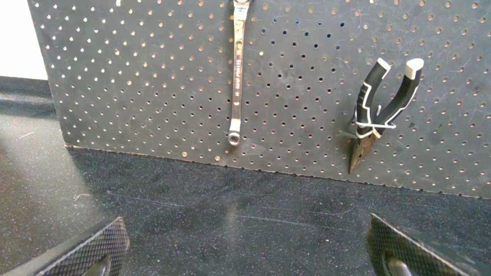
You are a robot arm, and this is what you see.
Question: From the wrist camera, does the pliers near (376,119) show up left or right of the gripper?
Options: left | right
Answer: right

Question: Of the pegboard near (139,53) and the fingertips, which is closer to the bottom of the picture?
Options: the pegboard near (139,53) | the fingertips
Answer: the fingertips

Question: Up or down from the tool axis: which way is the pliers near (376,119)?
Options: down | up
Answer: down

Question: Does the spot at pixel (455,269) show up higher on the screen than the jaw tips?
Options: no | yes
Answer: no

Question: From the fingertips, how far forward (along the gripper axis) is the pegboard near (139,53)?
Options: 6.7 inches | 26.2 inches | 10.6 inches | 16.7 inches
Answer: 10.6 inches

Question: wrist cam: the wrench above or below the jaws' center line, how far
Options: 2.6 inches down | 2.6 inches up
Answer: 2.6 inches up

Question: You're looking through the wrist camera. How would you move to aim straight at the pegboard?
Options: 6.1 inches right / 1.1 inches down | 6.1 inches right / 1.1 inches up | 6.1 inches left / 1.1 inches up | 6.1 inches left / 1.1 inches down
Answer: 6.1 inches left / 1.1 inches up

